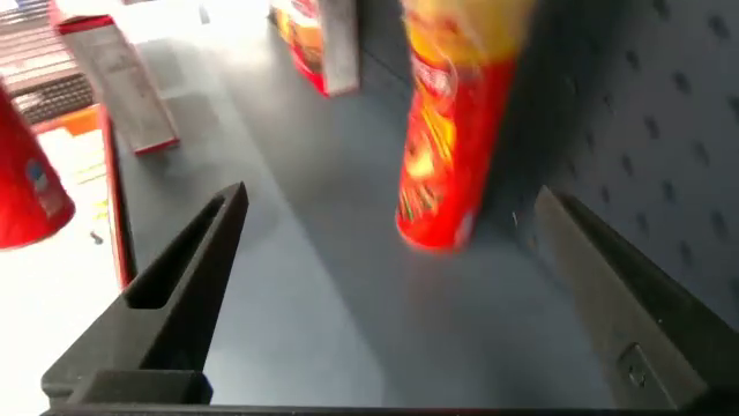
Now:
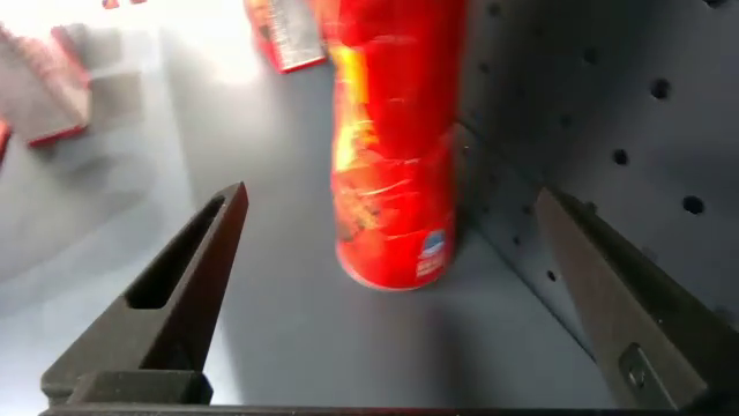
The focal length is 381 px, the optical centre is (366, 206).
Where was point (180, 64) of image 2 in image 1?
[239, 87]
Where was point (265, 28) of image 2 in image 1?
[316, 64]
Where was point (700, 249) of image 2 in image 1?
[612, 211]
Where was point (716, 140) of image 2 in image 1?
[615, 160]
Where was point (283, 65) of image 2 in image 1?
[329, 92]
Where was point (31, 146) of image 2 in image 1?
[137, 155]
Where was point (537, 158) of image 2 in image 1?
[531, 166]
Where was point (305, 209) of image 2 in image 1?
[365, 200]
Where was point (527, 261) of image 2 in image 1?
[522, 230]
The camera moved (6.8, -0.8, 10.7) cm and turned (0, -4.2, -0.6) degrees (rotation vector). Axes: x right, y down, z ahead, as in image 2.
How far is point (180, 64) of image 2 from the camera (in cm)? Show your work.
Match in image 1: (239, 87)
Lens distortion: small
Without the rotation = (239, 87) rotated by (0, 4.2, 0.6) degrees = (271, 88)
Disparity in x = 271 − 180 = 91 px
Pixels from centre = 271 − 366 = -95 px
Depth = (focal length × move right − pixels from centre × move ahead) ÷ disparity = (381 × 6.8 − (-95) × 10.7) ÷ 91 = (2590.8 − (-1016.5)) ÷ 91 = 3607.3 ÷ 91 = 39.6 cm
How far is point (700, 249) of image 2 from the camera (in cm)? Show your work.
Match in image 1: (612, 211)
Lens distortion: small
Without the rotation = (612, 211) rotated by (0, 4.2, 0.6) degrees = (654, 214)
Disparity in x = 654 − 700 = -46 px
Pixels from centre = 654 − 366 = 288 px
Depth = (focal length × move right − pixels from centre × move ahead) ÷ disparity = (381 × 6.8 − 288 × 10.7) ÷ (-46) = (2590.8 − 3081.6) ÷ (-46) = -490.8 ÷ (-46) = 10.7 cm
